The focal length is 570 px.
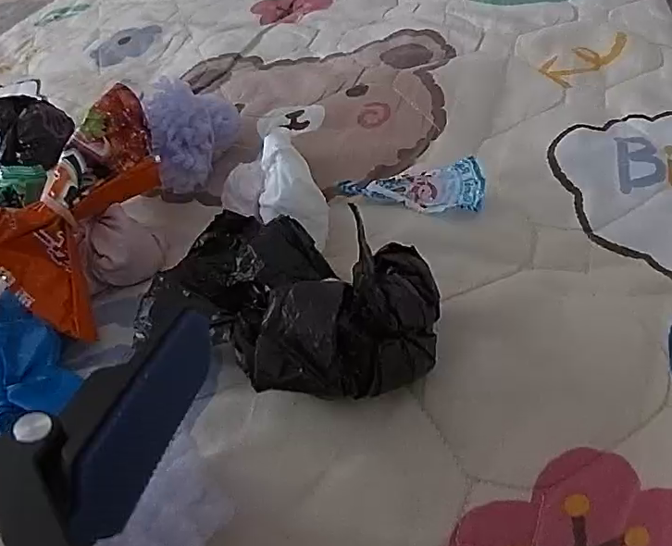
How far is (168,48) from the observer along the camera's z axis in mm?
497

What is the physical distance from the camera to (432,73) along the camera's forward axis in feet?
1.196

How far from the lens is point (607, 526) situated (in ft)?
0.554

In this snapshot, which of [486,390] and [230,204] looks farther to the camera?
[230,204]

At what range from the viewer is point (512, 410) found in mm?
206

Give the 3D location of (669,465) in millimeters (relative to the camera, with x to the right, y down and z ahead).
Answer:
(116, 78, 176)

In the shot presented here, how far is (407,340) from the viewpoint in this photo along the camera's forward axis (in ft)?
0.663

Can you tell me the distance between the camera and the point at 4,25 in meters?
0.799

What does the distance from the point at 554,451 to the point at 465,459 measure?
3.3 cm

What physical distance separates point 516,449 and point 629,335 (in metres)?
0.071

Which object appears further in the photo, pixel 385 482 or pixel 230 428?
pixel 230 428

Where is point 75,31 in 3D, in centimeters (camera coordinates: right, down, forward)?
(-33.6, -27.3, 60.8)

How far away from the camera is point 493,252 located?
0.258 metres

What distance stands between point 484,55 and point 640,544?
1.089 feet

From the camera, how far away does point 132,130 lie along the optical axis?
278mm

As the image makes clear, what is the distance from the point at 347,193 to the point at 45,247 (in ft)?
0.528

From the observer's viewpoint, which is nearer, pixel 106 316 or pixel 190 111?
pixel 106 316

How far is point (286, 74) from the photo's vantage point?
40.8 cm

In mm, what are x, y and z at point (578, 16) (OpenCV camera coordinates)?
(193, -203, 391)

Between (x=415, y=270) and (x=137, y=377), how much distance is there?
131 mm

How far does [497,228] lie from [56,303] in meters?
0.218

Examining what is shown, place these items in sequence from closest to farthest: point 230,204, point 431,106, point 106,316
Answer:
1. point 106,316
2. point 230,204
3. point 431,106

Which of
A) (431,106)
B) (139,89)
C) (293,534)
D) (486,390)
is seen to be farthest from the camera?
(139,89)
